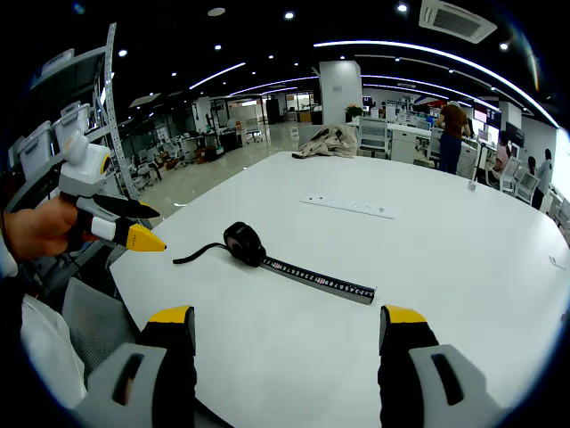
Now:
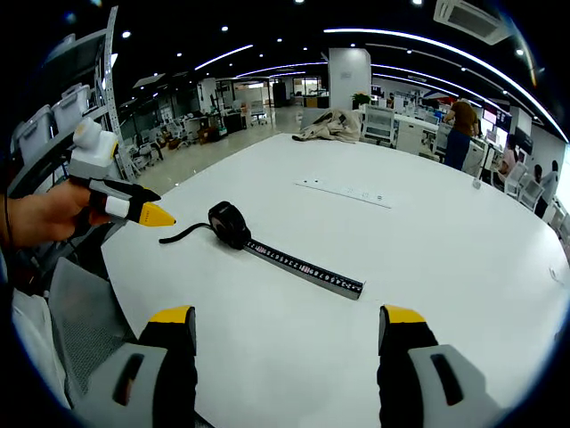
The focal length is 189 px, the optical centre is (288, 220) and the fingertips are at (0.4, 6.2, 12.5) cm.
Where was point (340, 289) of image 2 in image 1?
[354, 296]
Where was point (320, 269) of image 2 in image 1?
[334, 280]
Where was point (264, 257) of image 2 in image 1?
[280, 272]
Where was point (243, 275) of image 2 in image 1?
[258, 290]
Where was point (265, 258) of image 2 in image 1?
[281, 273]
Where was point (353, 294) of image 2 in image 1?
[366, 299]
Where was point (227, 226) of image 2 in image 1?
[243, 246]
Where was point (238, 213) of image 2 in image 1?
[253, 233]
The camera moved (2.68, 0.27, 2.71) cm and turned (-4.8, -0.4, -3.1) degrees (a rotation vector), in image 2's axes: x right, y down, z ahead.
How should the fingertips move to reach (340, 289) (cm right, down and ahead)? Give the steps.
In image 1: (354, 296)
Lens distortion: too large to triangulate
Depth ~ 27.9 cm
Right of the camera ~ 8.3 cm
Down from the camera ~ 11.0 cm
Offset = (right, down, depth) - fingertips = (8.3, 11.0, 27.9) - (0.4, 6.2, 12.5) = (7.9, 4.8, 15.4) cm
Is that point where the fingertips would close? no
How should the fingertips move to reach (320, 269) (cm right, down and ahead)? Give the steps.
In image 1: (334, 280)
Lens distortion: too large to triangulate
Depth ~ 31.0 cm
Right of the camera ~ 5.4 cm
Down from the camera ~ 8.4 cm
Offset = (right, down, depth) - fingertips = (5.4, 8.4, 31.0) - (0.4, 6.2, 12.5) = (5.0, 2.2, 18.5) cm
Is that point where the fingertips would close? no
